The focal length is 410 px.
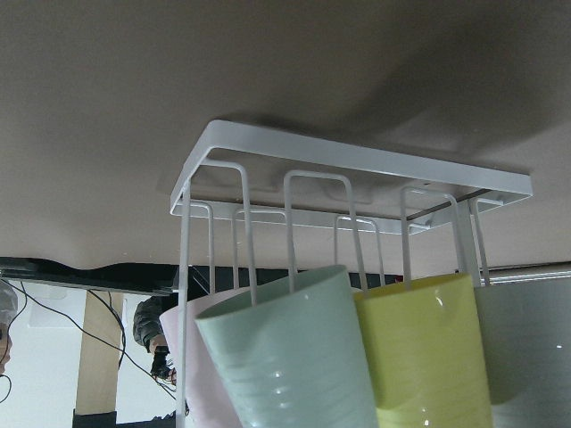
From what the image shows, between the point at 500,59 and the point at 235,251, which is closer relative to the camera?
the point at 500,59

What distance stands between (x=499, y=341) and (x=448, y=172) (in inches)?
3.99

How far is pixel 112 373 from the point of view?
1.08m

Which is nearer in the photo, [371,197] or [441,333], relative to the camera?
[441,333]

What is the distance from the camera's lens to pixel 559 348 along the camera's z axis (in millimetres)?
206

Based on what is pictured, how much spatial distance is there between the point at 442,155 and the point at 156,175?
0.18 m

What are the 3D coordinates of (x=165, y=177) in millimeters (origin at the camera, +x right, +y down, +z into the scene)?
(-80, -25, 275)

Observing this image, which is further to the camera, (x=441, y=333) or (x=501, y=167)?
(x=501, y=167)

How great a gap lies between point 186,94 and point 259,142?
4.3 centimetres

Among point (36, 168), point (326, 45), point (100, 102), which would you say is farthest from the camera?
point (36, 168)

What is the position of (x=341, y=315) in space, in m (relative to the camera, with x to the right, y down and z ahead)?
(0.024, 0.042, 0.175)

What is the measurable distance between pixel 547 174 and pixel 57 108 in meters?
0.30

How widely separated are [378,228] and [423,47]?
0.24m

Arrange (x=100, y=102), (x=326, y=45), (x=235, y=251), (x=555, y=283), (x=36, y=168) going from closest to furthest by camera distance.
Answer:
(x=326, y=45) → (x=100, y=102) → (x=555, y=283) → (x=36, y=168) → (x=235, y=251)

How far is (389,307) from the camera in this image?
0.646ft

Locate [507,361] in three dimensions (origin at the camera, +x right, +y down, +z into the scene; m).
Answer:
(0.116, 0.076, 0.216)

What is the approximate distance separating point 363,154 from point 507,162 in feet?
0.34

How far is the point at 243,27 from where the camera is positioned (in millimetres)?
142

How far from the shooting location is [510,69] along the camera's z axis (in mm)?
167

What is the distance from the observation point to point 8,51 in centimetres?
15.1

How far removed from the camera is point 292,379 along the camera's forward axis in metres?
0.17

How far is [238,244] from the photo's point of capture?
1.614 ft

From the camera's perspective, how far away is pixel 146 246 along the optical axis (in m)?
0.49
